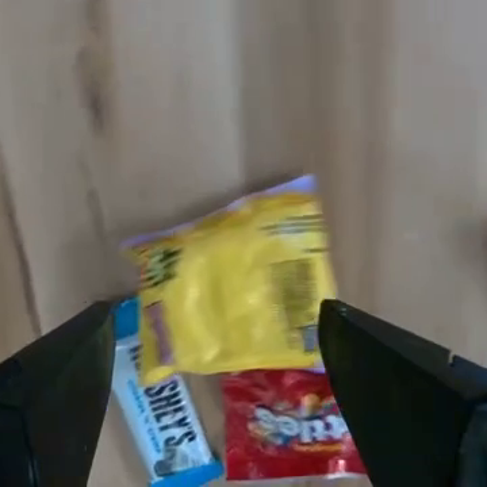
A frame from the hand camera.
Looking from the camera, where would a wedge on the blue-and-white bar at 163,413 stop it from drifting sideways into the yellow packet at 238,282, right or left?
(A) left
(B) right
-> B
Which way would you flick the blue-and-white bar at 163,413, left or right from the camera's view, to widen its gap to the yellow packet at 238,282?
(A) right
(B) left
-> B
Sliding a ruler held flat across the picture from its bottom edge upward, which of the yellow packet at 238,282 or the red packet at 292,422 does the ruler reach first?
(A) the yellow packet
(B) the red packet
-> B
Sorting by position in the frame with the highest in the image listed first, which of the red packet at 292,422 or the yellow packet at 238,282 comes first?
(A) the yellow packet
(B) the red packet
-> A
